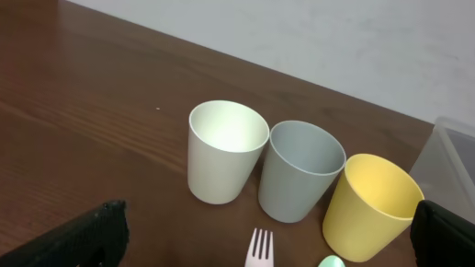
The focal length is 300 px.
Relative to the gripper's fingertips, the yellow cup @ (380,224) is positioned 9.5cm to the right, 11.8cm down and 10.7cm forward.
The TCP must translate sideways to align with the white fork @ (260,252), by 0.4cm to the left.
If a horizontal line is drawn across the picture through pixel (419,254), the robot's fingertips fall above it.
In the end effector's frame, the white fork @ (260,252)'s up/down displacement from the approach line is 16.2cm down.
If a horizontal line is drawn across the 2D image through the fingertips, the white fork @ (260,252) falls below it.
